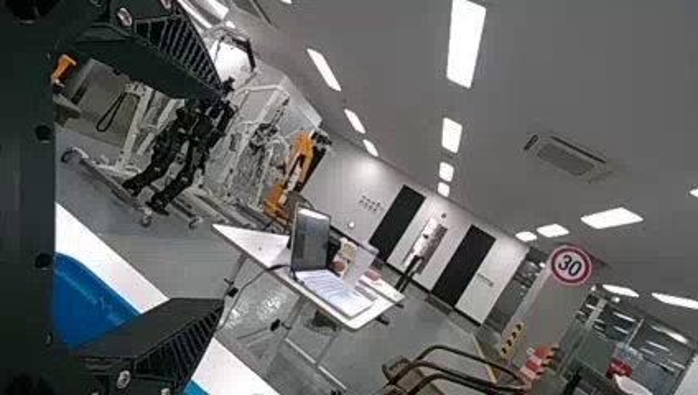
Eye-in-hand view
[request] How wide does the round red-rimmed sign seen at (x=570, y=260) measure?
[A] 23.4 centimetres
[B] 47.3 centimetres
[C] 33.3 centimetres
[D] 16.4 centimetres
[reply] [B] 47.3 centimetres
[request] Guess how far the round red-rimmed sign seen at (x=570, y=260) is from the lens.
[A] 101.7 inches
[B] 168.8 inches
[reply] [B] 168.8 inches
